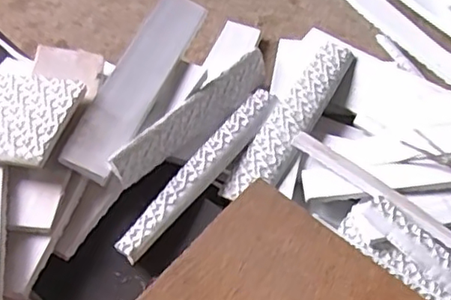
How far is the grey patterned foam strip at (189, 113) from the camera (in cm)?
69.6
